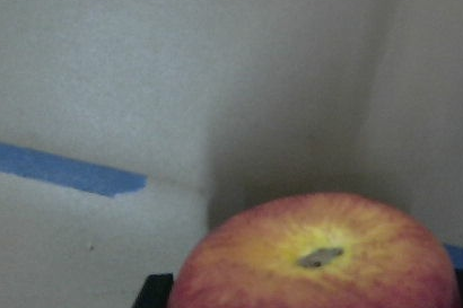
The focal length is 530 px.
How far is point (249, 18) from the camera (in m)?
0.144
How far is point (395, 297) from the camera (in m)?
0.107
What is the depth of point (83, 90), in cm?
15.3
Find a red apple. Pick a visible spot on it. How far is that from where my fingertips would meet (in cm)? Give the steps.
Where the fingertips would meet: at (310, 289), depth ≈ 16.0 cm
Red apple: at (323, 281), depth ≈ 11.2 cm
Forward = object depth - fingertip depth = 11.2 - 16.0 = -4.8 cm
Right of the fingertips ≈ -0.1 cm
Down from the fingertips ≈ -1.9 cm
Straight-line distance = √(forward² + right² + down²) = √((-4.8)² + (-0.1)² + (-1.9)²) = 5.2 cm
